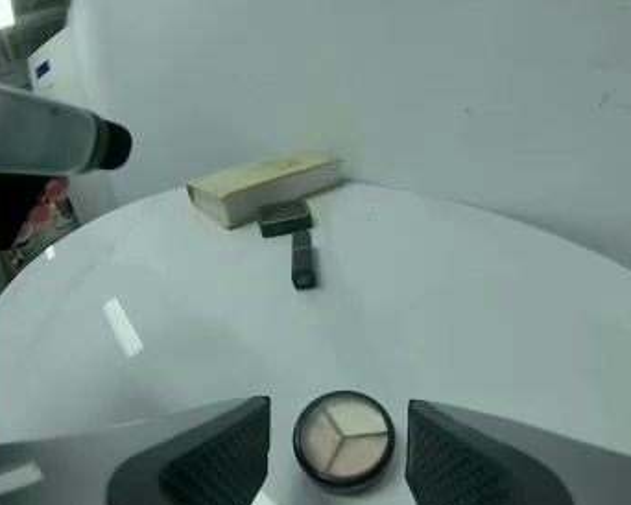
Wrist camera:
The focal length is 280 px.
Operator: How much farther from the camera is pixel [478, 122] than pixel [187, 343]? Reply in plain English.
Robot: Just about 3.9in.
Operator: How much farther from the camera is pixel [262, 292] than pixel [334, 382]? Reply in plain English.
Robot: Just about 3.4in.
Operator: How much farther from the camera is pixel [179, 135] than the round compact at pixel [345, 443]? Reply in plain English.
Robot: Just about 31.1in.
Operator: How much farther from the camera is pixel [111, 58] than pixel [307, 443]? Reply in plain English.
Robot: Just about 41.1in.
